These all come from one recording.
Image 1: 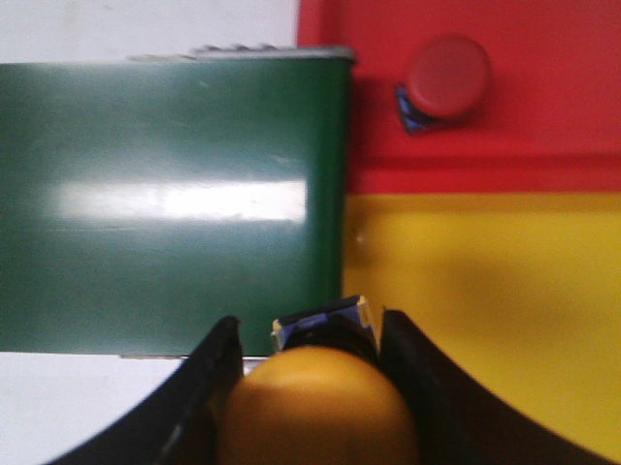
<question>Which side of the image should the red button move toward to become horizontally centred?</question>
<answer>left</answer>
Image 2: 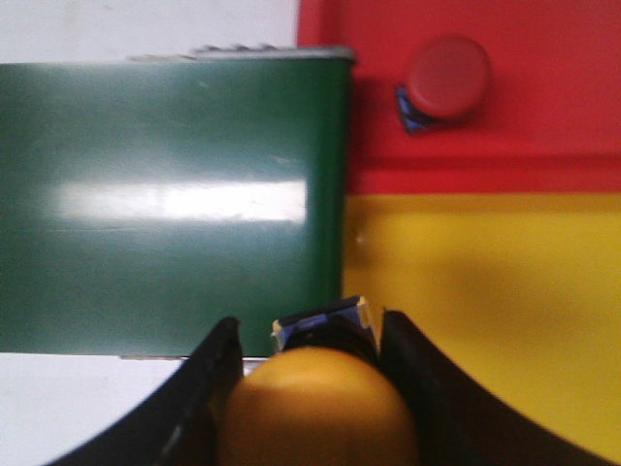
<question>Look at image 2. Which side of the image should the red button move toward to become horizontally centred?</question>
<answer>left</answer>
